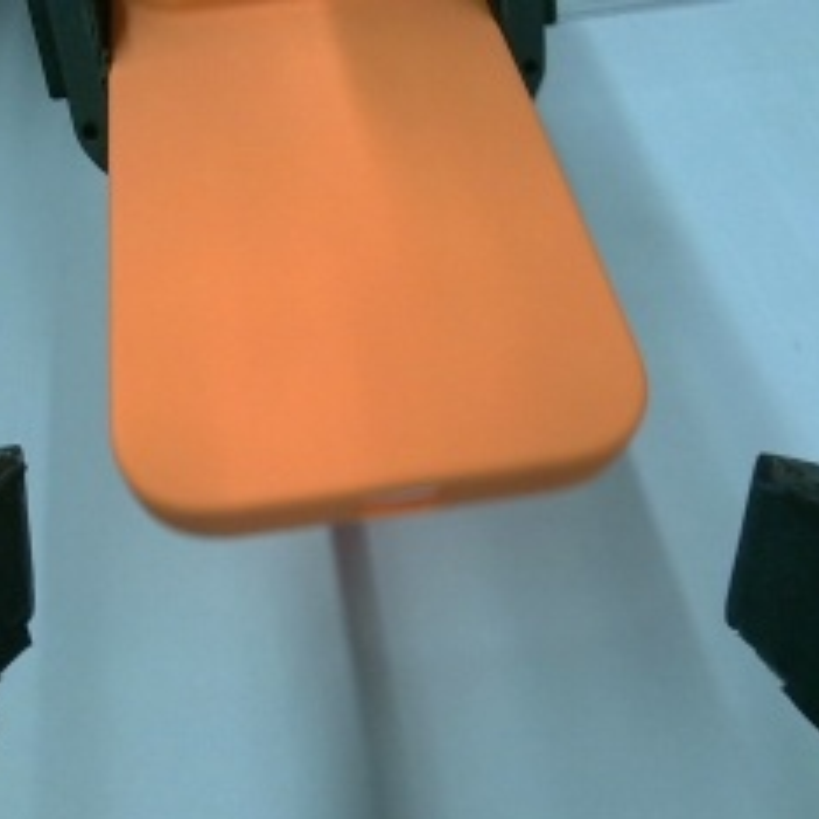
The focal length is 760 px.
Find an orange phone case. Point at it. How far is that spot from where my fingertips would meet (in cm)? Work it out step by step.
Where the fingertips would meet: pixel (363, 464), depth ≈ 11.2 cm
Orange phone case: pixel (379, 355), depth ≈ 11.5 cm
Ahead = object depth - fingertip depth = 11.5 - 11.2 = 0.3 cm
Right of the fingertips ≈ 0.3 cm
Down from the fingertips ≈ -1.6 cm
Straight-line distance = √(ahead² + right² + down²) = √(0.3² + 0.3² + (-1.6)²) = 1.7 cm
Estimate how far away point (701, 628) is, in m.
0.179
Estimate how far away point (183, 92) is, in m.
0.147
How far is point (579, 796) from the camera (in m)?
0.162
